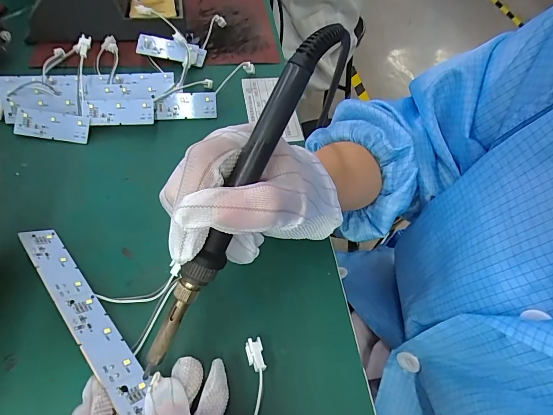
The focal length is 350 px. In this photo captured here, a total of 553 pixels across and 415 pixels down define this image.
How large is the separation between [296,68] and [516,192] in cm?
16.1

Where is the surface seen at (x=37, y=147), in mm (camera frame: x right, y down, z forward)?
(-217, -54, 301)

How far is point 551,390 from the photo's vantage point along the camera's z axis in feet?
0.676

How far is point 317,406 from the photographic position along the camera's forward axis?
0.718 feet

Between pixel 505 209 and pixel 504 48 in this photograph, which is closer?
pixel 505 209

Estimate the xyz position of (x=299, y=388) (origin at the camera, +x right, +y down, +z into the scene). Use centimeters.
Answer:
(1.4, 11.4, 22.1)

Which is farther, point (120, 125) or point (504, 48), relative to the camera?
point (120, 125)

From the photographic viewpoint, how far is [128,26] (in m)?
0.393

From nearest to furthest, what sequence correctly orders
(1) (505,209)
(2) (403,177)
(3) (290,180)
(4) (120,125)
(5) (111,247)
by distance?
(3) (290,180) → (1) (505,209) → (5) (111,247) → (2) (403,177) → (4) (120,125)

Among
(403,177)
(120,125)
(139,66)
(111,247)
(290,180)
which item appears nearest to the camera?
(290,180)

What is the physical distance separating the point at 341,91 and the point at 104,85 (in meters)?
1.222

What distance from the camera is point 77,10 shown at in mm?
371

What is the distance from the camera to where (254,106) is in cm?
36.1

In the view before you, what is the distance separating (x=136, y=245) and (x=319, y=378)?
6.28 inches

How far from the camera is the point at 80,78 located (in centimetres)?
33.2

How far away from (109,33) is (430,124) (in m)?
0.364

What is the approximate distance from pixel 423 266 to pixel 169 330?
0.724ft

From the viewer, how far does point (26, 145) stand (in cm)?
30.0

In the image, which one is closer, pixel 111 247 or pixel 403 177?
pixel 111 247

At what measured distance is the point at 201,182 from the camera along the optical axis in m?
0.159

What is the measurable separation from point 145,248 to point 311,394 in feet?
0.503

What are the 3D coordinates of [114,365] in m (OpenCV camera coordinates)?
(-0.092, 0.090, 0.191)

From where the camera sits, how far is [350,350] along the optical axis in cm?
23.8
